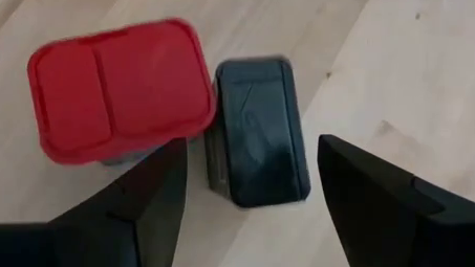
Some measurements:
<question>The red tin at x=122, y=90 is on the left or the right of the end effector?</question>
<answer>Left.</answer>
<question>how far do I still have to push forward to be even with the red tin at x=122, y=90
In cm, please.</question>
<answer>Approximately 2.2 centimeters.</answer>
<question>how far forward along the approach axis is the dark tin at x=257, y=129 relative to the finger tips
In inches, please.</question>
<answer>Approximately 0.8 inches.</answer>
